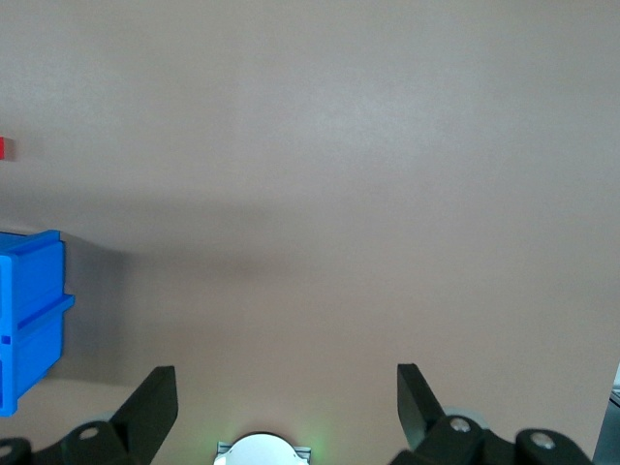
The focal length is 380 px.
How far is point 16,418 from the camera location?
719 mm

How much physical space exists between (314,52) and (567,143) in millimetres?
450

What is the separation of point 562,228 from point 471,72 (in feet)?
1.042

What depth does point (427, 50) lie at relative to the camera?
594mm

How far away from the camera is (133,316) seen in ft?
2.232

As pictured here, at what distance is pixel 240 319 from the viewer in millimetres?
685

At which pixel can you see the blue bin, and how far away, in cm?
(30,320), 55.8 cm

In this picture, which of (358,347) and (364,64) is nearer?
(364,64)

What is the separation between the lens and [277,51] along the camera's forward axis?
0.591 metres

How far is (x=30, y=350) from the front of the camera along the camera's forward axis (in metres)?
0.570

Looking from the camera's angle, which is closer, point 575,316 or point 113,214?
point 113,214

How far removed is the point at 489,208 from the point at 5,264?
738 mm

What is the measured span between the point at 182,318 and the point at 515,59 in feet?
2.356

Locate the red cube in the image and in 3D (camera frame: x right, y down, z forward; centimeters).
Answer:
(1,146), at (-50.9, -14.3, 60.8)

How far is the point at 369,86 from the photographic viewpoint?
604 mm

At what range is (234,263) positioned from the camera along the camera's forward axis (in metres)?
0.663

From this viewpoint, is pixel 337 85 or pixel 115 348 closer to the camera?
pixel 337 85

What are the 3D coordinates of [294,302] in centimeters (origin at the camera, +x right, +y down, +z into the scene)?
(-3.3, 12.4, 68.0)

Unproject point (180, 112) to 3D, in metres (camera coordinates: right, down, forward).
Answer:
(-0.215, -0.197, 0.608)
